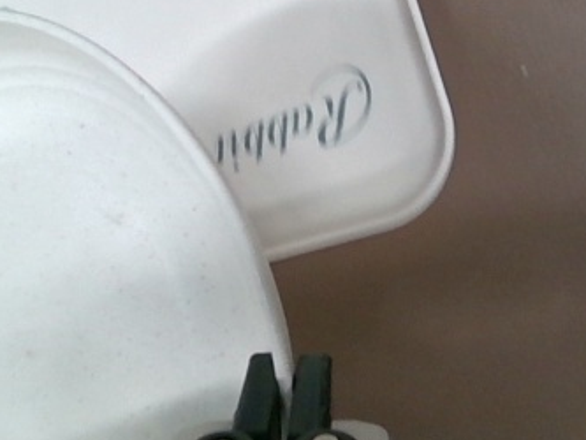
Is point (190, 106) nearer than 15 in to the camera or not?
yes
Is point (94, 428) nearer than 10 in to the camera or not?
yes
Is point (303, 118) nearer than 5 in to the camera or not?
no
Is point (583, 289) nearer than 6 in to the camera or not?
no
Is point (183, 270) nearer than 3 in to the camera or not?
no
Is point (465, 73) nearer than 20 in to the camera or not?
yes
